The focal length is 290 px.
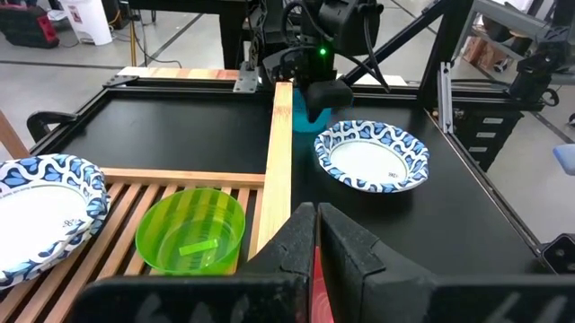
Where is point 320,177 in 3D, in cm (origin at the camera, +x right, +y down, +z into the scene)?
(4.9, 2.1, 47.8)

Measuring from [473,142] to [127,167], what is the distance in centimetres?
79.5

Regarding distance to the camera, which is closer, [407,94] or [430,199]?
[430,199]

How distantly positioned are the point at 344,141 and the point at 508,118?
0.479 m

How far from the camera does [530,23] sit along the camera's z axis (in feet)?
7.876

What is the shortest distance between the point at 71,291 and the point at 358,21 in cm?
44.5

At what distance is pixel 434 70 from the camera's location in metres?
0.647

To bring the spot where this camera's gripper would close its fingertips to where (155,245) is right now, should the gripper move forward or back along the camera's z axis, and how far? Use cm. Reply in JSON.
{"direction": "forward", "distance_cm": 23.1}

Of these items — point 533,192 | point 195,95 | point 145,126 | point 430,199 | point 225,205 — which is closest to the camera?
point 225,205

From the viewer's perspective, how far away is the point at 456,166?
20.28 inches

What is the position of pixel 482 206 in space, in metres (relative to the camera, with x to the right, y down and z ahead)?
(0.293, 0.064, 0.440)

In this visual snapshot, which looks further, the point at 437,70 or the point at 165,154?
the point at 437,70

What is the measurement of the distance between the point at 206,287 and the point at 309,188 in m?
0.422

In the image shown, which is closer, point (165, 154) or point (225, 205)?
point (225, 205)

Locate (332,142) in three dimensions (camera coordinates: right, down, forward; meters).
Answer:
(0.076, -0.040, 0.516)

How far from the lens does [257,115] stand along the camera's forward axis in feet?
2.024

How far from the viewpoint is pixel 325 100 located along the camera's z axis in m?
0.406

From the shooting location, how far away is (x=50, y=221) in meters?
0.360

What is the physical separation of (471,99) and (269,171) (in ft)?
2.236

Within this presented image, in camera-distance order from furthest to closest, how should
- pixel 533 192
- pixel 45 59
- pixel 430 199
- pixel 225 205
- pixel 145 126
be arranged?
pixel 45 59 > pixel 533 192 > pixel 145 126 > pixel 430 199 > pixel 225 205

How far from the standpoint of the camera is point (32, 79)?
2694mm

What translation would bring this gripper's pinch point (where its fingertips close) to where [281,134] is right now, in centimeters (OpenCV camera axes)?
(-1.8, -4.7, 15.3)

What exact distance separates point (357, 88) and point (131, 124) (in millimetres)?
510

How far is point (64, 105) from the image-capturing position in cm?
235.6

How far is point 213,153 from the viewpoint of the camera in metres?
0.510

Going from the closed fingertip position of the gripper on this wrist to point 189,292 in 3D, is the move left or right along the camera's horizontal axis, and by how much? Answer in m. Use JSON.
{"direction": "left", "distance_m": 0.022}

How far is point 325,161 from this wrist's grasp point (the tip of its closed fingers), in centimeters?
33.7
